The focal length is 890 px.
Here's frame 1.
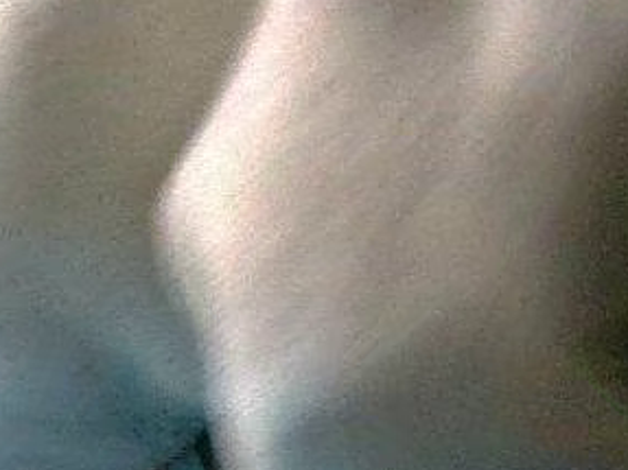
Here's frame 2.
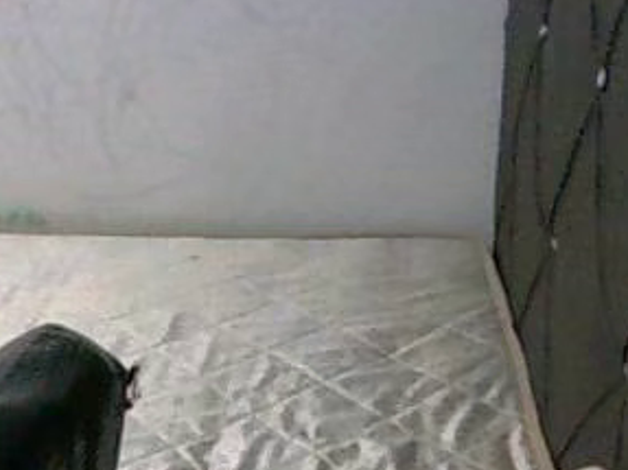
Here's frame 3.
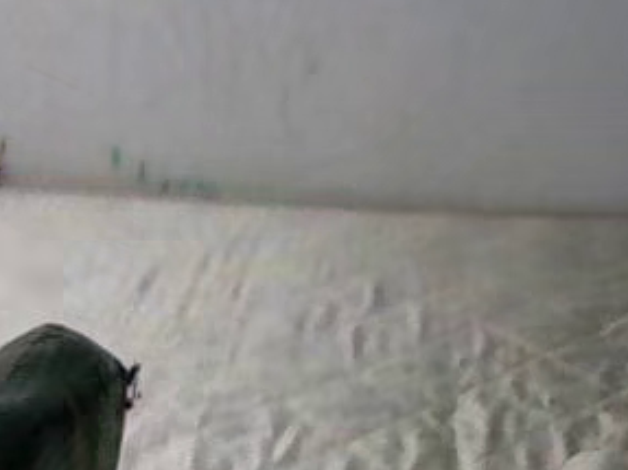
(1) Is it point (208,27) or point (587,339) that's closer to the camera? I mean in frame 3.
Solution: point (587,339)
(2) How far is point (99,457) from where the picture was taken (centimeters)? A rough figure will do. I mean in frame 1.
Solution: 8
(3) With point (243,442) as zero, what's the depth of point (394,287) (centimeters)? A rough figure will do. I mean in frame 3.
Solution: 29
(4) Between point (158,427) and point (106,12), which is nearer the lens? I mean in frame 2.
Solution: point (158,427)
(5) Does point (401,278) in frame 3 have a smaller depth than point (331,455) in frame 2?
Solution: nope
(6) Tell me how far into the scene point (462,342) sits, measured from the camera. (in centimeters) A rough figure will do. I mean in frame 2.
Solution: 101
